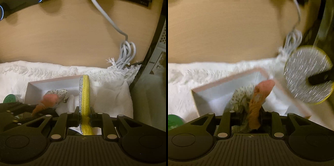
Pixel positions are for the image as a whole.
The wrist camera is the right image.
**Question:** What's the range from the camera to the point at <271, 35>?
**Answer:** 274 mm.

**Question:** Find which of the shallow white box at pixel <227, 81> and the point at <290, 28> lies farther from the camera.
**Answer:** The point at <290, 28>.

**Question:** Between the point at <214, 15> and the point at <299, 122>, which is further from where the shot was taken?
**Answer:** The point at <214, 15>.

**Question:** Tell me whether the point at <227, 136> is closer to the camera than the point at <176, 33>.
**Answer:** Yes.

